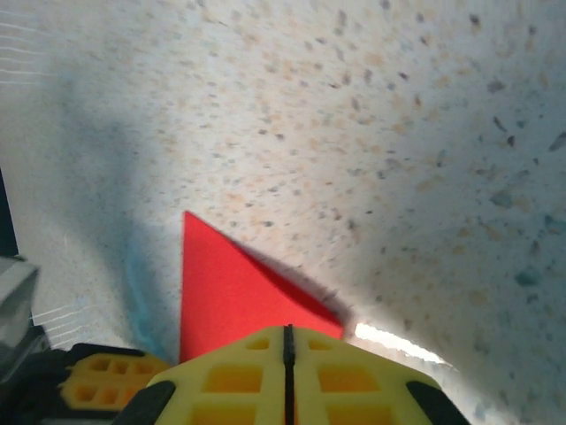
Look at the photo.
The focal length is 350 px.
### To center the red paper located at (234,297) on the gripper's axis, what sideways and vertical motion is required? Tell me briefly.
You'd move 22 mm to the left and 23 mm down.

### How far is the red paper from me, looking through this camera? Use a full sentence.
Measured from the camera, the red paper is 146 mm away.

